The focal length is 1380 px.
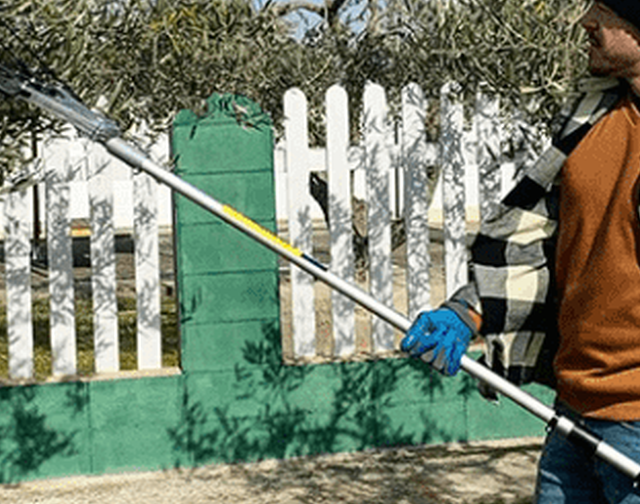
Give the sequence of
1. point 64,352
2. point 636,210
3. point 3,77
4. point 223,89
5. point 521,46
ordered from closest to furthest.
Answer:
point 636,210 < point 3,77 < point 521,46 < point 64,352 < point 223,89

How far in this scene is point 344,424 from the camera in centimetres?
791

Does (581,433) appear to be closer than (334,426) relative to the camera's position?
Yes

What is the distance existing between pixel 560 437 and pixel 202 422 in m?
4.51

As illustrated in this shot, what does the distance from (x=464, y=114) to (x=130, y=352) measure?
12.6 ft

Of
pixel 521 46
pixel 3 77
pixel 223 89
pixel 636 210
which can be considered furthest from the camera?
pixel 223 89

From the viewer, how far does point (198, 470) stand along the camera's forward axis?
302 inches

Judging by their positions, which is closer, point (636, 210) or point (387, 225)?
point (636, 210)

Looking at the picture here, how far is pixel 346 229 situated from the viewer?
8086mm

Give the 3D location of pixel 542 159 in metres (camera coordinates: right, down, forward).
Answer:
(0.57, -0.24, 3.53)

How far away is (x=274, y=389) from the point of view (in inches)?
307

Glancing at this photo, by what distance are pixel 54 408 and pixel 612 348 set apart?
4825mm

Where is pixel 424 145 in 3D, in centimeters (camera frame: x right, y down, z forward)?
(63, -64, 820)

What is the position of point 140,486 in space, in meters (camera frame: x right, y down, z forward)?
(-0.96, 1.25, 7.39)

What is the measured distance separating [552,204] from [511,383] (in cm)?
47

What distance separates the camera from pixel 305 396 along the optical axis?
784 centimetres

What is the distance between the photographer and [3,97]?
4.61 meters

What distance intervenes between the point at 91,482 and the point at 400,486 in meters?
1.70

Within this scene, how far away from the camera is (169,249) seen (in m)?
21.6

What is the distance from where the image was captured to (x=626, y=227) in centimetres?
324

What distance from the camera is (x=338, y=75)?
421 inches

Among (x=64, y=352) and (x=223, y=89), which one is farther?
(x=223, y=89)

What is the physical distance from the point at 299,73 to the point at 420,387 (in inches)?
140
